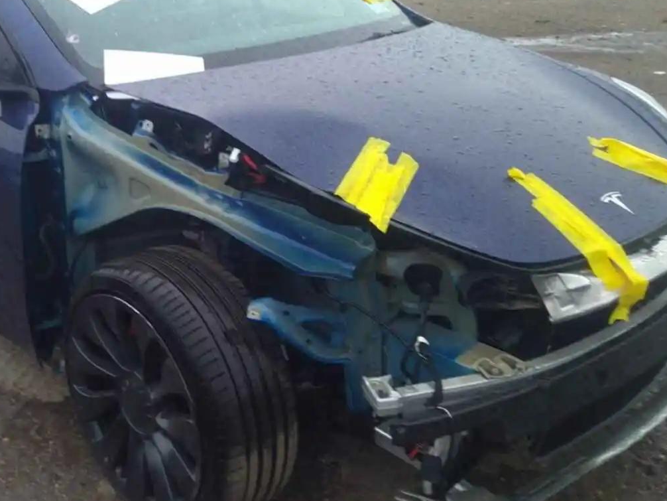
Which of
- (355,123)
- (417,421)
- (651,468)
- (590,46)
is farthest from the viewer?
(590,46)

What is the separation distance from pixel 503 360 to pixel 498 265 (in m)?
0.23

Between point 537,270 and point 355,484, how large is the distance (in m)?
1.08

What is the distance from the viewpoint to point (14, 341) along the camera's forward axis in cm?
308

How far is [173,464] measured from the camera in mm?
2596

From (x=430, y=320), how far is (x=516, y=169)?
1.48 ft

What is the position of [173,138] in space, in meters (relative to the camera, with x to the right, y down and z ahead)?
(-0.45, -0.32, 2.67)

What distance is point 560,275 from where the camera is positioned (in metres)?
2.29

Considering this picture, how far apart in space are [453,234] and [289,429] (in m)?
0.68

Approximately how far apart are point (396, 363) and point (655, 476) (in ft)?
3.72

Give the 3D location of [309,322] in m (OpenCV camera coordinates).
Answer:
(-0.06, 0.18, 2.44)

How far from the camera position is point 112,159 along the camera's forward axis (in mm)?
2640

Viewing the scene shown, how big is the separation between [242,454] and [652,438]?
4.91 ft

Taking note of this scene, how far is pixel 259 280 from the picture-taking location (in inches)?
104

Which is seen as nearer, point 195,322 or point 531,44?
point 195,322

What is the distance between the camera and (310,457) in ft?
10.2

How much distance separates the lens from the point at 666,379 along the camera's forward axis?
2.87 meters

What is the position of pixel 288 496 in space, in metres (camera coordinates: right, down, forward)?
(-0.14, 0.74, 2.92)

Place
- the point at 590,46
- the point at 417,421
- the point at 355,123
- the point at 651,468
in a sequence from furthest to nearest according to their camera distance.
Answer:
the point at 590,46
the point at 651,468
the point at 355,123
the point at 417,421

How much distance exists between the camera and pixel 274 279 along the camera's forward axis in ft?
8.61

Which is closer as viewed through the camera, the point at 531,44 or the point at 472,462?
the point at 472,462

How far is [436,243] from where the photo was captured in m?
2.25

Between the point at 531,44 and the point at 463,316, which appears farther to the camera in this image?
the point at 531,44
